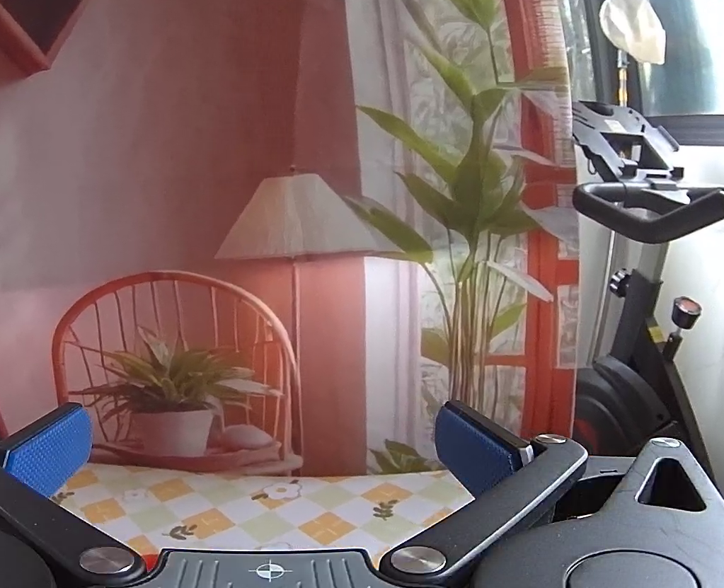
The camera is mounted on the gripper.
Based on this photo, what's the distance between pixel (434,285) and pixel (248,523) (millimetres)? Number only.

472

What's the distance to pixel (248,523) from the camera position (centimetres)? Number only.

67.2

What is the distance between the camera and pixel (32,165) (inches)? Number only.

26.8

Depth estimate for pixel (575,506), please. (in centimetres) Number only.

8.5

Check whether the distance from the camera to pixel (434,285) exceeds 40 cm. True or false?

true

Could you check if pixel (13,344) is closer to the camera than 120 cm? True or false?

true

